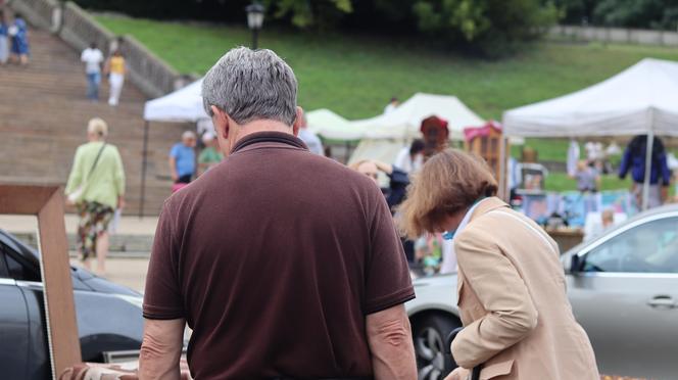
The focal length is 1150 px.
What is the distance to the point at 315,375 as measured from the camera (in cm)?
297

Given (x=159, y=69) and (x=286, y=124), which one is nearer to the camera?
(x=286, y=124)

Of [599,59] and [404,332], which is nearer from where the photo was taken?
[404,332]

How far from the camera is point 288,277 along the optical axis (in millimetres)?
2924

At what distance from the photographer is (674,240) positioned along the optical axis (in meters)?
8.33

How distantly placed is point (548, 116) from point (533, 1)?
163 ft

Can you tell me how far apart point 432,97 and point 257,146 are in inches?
900

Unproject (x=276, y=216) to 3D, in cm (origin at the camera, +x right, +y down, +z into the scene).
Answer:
(-16, 7, 293)

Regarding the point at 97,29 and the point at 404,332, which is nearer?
the point at 404,332

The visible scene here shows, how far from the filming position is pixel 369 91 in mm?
49844

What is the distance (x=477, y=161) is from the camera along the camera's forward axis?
425 cm

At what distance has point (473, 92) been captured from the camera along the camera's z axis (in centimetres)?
5241

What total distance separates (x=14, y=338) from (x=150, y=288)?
214 centimetres

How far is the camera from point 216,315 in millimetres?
2988

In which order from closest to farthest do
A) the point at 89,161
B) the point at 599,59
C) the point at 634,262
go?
the point at 634,262
the point at 89,161
the point at 599,59

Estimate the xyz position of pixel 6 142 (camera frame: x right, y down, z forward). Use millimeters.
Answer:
(-8593, -1228, 29609)

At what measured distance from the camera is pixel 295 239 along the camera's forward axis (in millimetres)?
2924

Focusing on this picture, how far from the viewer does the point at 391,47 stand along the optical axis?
64.4 m

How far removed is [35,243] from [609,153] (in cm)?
3631

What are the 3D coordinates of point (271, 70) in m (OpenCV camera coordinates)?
(-0.18, -0.32, 3.04)

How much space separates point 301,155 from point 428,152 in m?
7.28

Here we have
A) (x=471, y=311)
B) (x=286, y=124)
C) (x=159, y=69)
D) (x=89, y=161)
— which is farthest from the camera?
(x=159, y=69)

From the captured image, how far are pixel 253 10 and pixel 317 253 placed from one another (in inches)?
932
